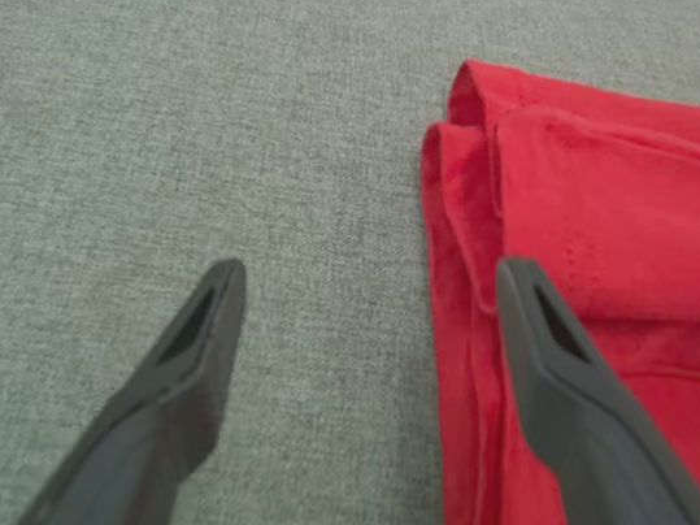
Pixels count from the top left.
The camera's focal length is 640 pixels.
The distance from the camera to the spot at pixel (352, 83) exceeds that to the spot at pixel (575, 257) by 5.8 cm.
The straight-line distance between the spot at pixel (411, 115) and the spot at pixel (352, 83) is 1.9 cm.
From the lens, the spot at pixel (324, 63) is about 18.1 cm away.
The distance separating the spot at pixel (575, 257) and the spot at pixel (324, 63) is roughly 9.8 cm.
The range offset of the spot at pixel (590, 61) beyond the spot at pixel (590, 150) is 6.9 cm.
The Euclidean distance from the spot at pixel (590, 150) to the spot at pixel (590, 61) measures 8.5 cm.
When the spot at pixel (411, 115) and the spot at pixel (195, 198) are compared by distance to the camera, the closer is the spot at pixel (195, 198).
